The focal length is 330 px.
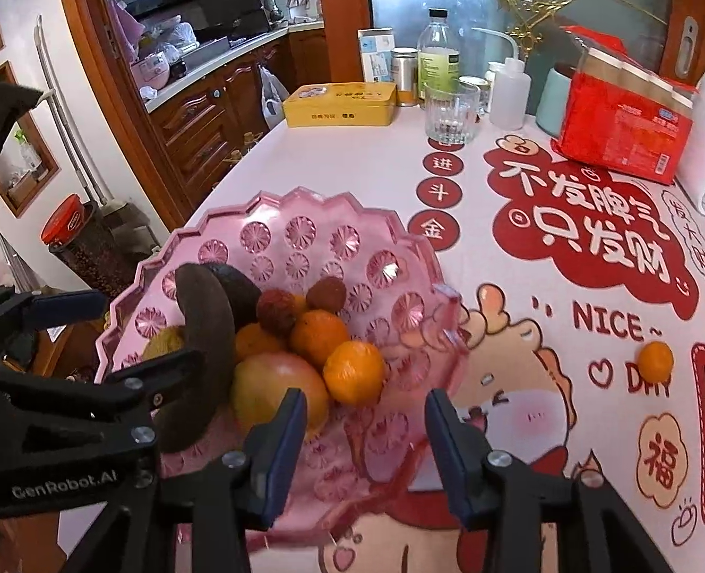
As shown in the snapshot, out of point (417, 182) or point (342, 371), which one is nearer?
point (342, 371)

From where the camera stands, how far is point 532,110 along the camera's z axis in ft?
1.629

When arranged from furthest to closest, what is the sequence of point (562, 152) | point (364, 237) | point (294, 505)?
point (562, 152) > point (364, 237) > point (294, 505)

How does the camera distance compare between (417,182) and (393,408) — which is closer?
(393,408)

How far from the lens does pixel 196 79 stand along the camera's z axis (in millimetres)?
1041

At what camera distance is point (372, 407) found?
0.656ft

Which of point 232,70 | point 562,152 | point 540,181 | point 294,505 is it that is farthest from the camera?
point 232,70

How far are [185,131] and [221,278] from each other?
123.3 centimetres

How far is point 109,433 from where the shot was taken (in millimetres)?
67

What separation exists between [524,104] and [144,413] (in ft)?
1.981

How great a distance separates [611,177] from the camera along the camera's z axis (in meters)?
0.380

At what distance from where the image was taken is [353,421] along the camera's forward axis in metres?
0.201

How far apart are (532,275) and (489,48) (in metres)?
0.495

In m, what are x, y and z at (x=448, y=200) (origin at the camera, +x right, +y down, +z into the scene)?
(0.110, -0.101, 0.355)

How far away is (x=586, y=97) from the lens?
1.042 ft

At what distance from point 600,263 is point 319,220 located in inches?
11.86

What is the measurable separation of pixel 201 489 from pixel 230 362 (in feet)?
0.408

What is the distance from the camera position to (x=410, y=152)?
1.396 ft

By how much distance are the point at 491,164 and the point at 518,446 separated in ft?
1.171

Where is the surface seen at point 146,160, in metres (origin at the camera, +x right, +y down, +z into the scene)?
(-0.709, -0.446, 0.895)

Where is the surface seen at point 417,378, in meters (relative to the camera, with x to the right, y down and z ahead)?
(0.039, 0.055, 0.187)

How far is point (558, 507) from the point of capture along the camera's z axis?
0.055 metres
